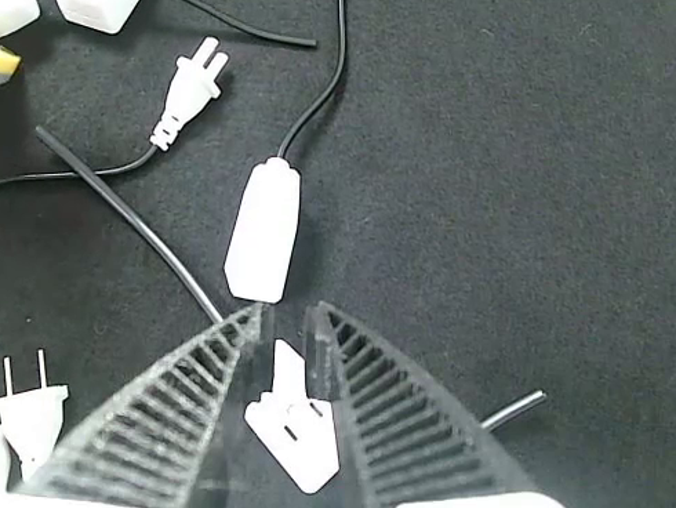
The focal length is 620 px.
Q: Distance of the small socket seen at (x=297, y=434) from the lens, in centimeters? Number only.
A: 21.7
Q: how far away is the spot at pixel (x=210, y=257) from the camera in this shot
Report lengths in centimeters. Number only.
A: 25.5
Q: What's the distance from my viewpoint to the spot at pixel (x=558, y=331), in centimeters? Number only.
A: 25.0
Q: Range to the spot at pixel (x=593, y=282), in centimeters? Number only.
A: 25.6
